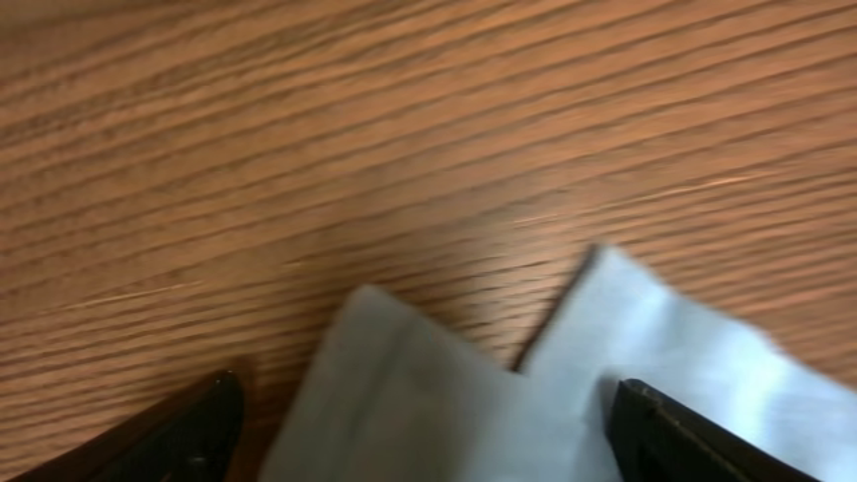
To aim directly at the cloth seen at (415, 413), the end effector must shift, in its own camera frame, down.
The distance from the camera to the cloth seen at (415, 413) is 10.4 centimetres.
